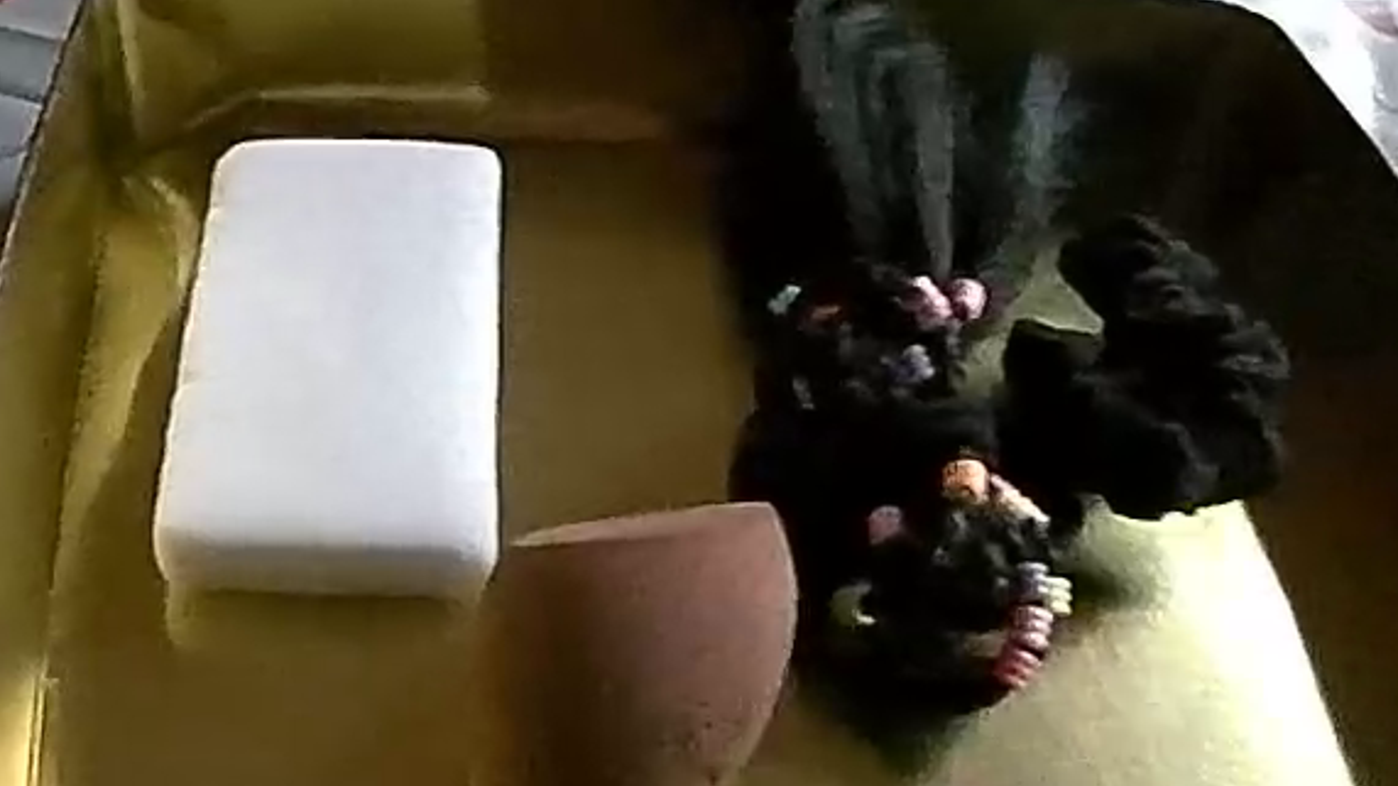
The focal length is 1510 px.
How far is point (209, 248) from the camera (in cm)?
27.7
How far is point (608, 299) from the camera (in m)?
0.312
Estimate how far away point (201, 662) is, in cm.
24.5
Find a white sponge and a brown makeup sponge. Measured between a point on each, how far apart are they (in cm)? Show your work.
White sponge: pixel (329, 459), depth ≈ 25.2 cm
Brown makeup sponge: pixel (627, 647), depth ≈ 21.3 cm
Gap across the image ≈ 5.7 cm
Depth gap = 25.2 - 21.3 = 3.9 cm
Total distance = sqrt(gap across the image^2 + depth gap^2) = sqrt(5.7^2 + 3.9^2) = 6.9 cm
